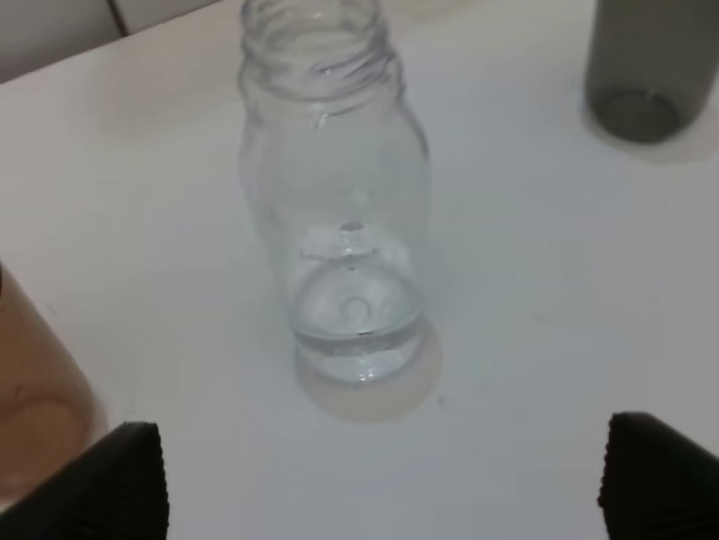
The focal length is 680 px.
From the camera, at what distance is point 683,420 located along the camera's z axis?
0.919 feet

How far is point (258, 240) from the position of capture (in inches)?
14.05

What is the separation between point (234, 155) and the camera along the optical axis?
399 millimetres
